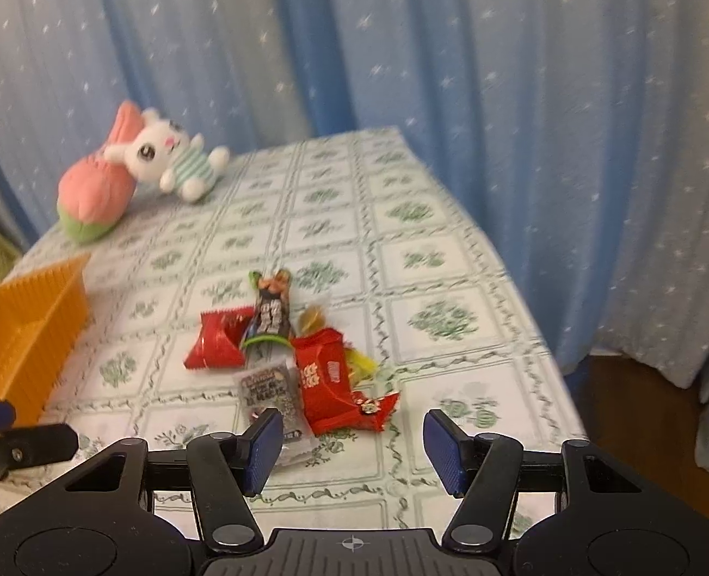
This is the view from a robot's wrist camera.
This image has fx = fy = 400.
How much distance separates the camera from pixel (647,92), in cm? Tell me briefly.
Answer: Seen from the camera, pixel (647,92) lies at a depth of 62.8 centimeters.
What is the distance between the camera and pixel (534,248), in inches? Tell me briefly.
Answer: In this image, the depth of pixel (534,248) is roughly 35.4 inches.
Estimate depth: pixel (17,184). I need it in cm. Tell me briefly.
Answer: Along the camera's viewing axis, pixel (17,184) is 107.4 centimeters out.
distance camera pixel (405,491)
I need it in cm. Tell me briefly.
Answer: The camera is separated from pixel (405,491) by 21.5 centimeters.
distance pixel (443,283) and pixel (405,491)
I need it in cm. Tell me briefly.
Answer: Pixel (443,283) and pixel (405,491) are 19.5 centimeters apart.
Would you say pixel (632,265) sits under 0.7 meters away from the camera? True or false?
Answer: false
